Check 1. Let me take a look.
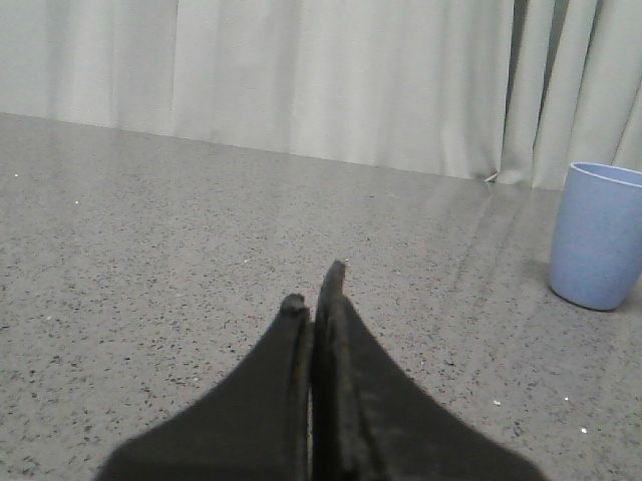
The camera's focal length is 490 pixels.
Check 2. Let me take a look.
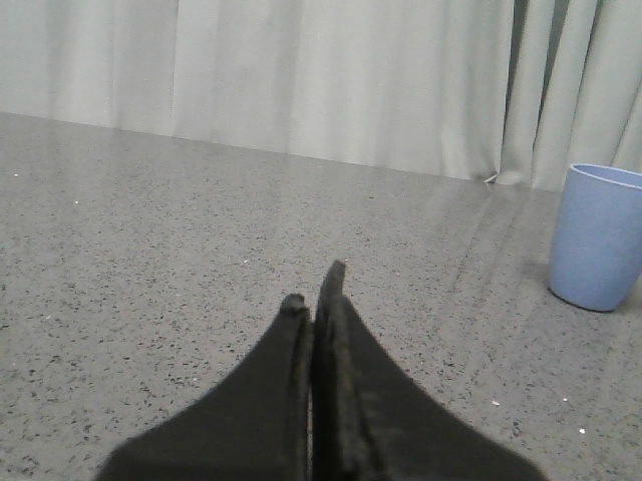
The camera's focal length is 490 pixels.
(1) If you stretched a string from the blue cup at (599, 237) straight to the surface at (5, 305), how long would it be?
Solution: 401 mm
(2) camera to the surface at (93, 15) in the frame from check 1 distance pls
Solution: 711 mm
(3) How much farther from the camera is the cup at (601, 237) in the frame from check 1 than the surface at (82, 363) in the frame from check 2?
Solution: 120 mm
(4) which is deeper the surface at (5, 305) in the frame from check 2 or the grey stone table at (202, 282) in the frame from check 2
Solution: the grey stone table at (202, 282) in the frame from check 2
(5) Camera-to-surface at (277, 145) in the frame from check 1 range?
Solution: 784 mm
